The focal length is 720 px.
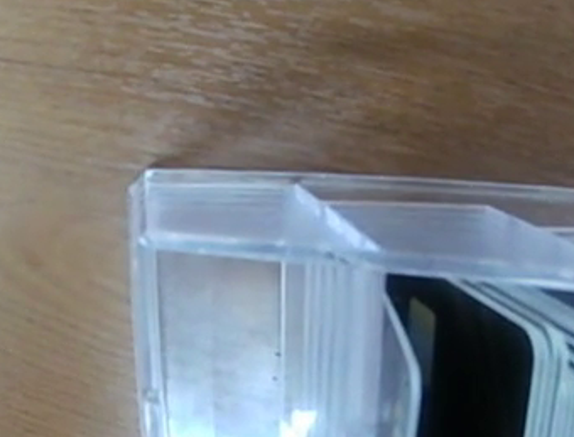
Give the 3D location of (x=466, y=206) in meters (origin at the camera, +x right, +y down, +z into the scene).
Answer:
(0.033, -0.002, 0.130)

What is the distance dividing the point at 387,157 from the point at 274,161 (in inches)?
0.84

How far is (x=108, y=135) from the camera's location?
14.0 centimetres

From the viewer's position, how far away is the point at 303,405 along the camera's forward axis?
143 mm

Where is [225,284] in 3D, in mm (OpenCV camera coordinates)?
(-12, 13, 142)

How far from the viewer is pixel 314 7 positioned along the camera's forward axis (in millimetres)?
129

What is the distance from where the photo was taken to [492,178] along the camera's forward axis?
130mm

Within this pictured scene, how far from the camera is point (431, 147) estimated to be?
0.131m

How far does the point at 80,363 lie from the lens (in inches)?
5.96

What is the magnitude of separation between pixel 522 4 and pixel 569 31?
0.034 ft

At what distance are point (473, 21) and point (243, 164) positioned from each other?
0.051 metres

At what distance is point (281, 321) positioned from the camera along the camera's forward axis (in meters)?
0.141

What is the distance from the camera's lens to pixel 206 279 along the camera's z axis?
142mm

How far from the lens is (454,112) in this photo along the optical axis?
0.129 m

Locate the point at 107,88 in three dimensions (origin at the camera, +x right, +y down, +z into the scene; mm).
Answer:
(-37, -26, 138)

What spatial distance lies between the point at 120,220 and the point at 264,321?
3.6cm

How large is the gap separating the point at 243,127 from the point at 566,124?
0.061m
